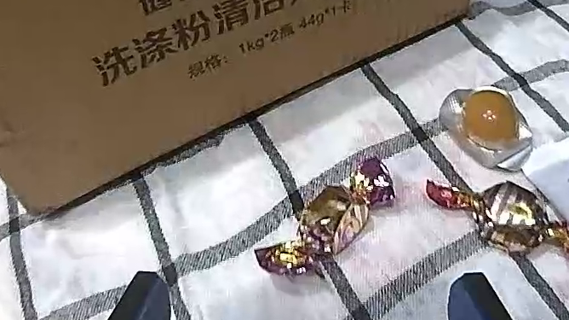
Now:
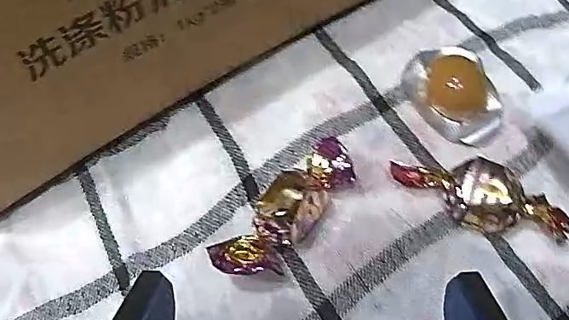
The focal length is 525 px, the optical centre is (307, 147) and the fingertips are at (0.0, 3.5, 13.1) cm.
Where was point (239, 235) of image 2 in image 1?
[285, 241]
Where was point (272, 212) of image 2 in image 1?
[317, 221]
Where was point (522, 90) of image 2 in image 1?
[550, 126]
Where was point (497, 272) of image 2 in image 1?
[520, 288]
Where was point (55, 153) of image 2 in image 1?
[116, 157]
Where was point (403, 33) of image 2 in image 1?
[442, 71]
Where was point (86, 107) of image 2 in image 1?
[149, 117]
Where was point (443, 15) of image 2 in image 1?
[480, 57]
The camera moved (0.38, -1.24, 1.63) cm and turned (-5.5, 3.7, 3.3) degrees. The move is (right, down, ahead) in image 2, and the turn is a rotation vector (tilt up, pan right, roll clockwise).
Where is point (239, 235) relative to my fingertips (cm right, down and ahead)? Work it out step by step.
Same point in image 1: (285, 241)
Lens distortion: small
Without the rotation = (285, 241) rotated by (5.5, -3.7, -3.3) degrees = (255, 192)
Disparity in y = 192 - 235 = -43 px
Pixels from centre = 192 - 147 = 45 px
Depth = (focal length * move down - pixels from centre * move ahead) / disparity = (525 * (-1.24) - 45 * 1.63) / (-43) = (-651 - 73.35) / (-43) = -724.35 / (-43) = 16.8 cm
Right of the camera = (x - centre x) * depth / focal length = (239 - 307) * 16.8 / 525 = -2.2 cm
Down from the camera = (y - centre y) * depth / focal length = (235 - 147) * 16.8 / 525 = 2.8 cm
From the fingertips = (right, down, depth) - fingertips = (-2.2, 2.8, 16.8) - (0.0, 3.5, 13.1) = (-2.2, -0.7, 3.7) cm
Between the fingers? no
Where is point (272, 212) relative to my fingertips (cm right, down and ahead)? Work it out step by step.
Same point in image 1: (317, 221)
Lens distortion: small
Without the rotation = (317, 221) rotated by (5.5, -3.7, -3.3) degrees = (286, 170)
Disparity in y = 170 - 212 = -42 px
Pixels from centre = 170 - 147 = 23 px
Depth = (focal length * move down - pixels from centre * move ahead) / disparity = (525 * (-1.24) - 23 * 1.63) / (-42) = (-651 - 37.49) / (-42) = -688.49 / (-42) = 16.4 cm
Right of the camera = (x - centre x) * depth / focal length = (272 - 307) * 16.4 / 525 = -1.1 cm
Down from the camera = (y - centre y) * depth / focal length = (212 - 147) * 16.4 / 525 = 2.0 cm
From the fingertips = (right, down, depth) - fingertips = (-1.1, 2.0, 16.4) - (0.0, 3.5, 13.1) = (-1.1, -1.5, 3.3) cm
Between the fingers? no
